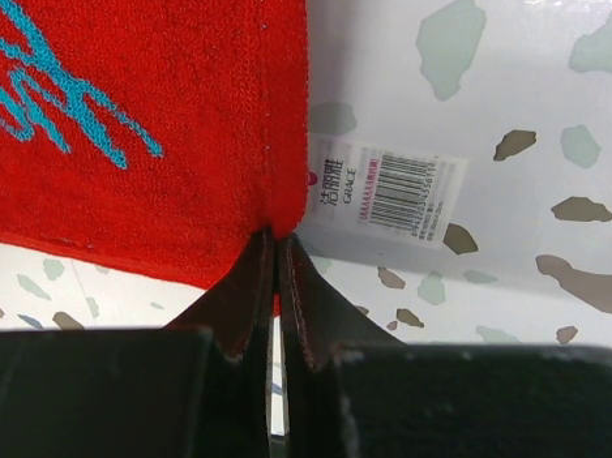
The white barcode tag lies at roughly 5.2 inches from the camera.
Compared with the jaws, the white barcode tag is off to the right.
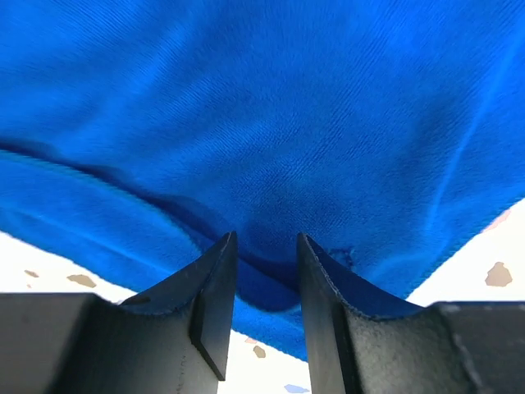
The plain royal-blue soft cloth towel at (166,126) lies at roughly 5.5 inches from the camera.
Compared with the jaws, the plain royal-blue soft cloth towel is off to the left.
